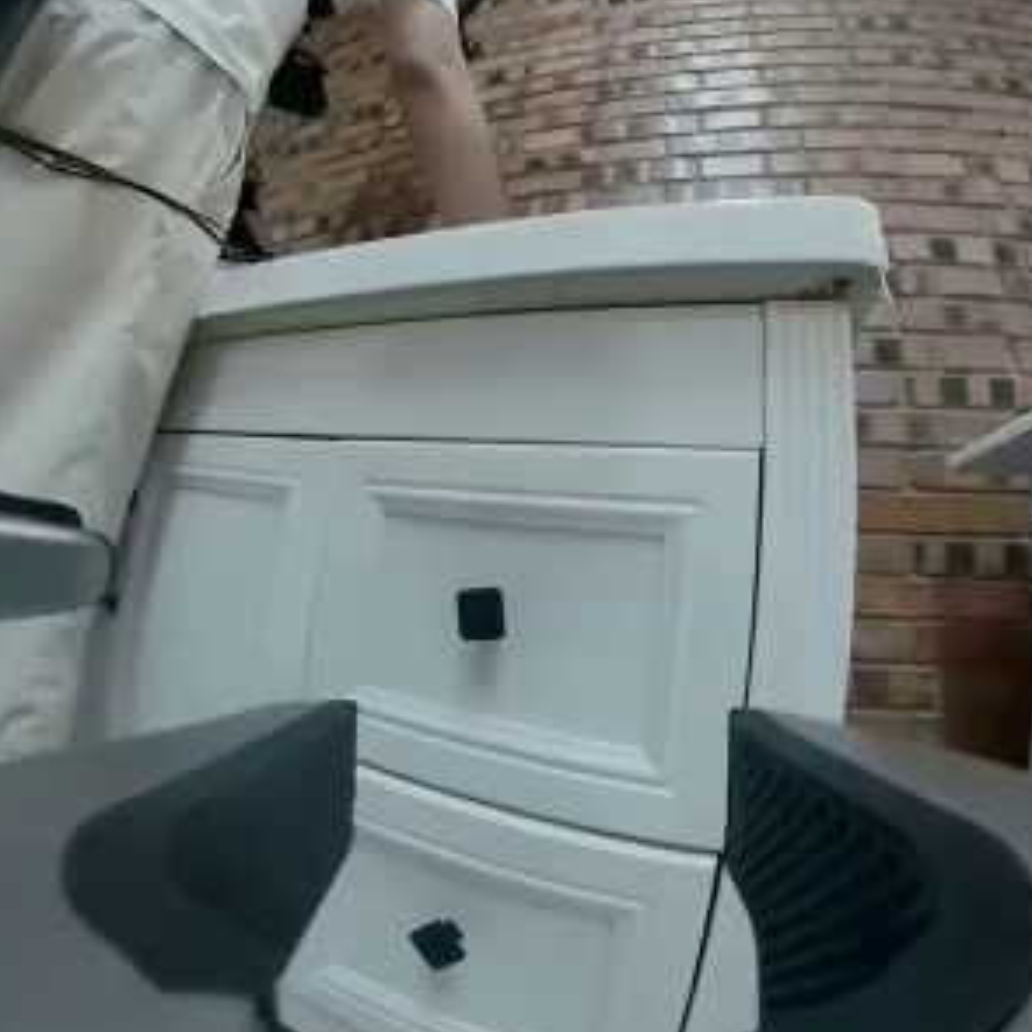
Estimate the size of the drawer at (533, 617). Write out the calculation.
Actual span ≈ 22.0 cm
Opposite edges: (510, 805), (555, 444)
Span in pixels = √((555 − 510)² + (805 − 444)²) = 364 px
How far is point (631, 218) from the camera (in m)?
0.306
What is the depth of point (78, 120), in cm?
31.9
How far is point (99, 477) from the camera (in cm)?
35.0
